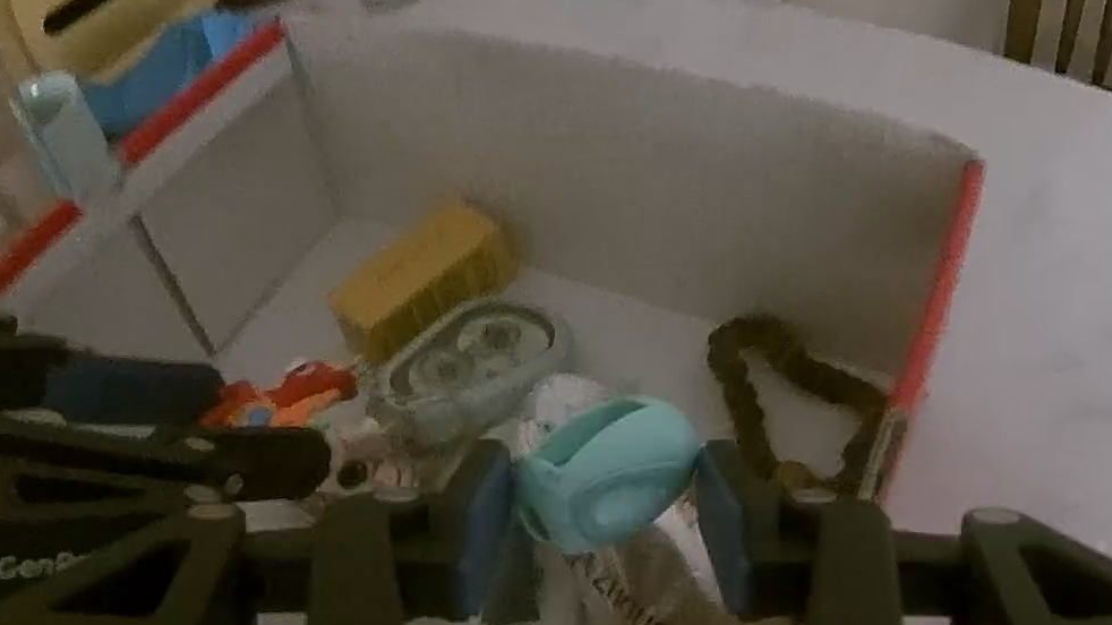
Prompt: Ignore everything else; how wide is the teal toy at pixel (604, 473)?
A) 39 millimetres
B) 20 millimetres
C) 75 millimetres
Response: B) 20 millimetres

Prompt: Tell me how long the teal toy at pixel (604, 473) is, end to end.
A) 31 millimetres
B) 51 millimetres
Response: A) 31 millimetres

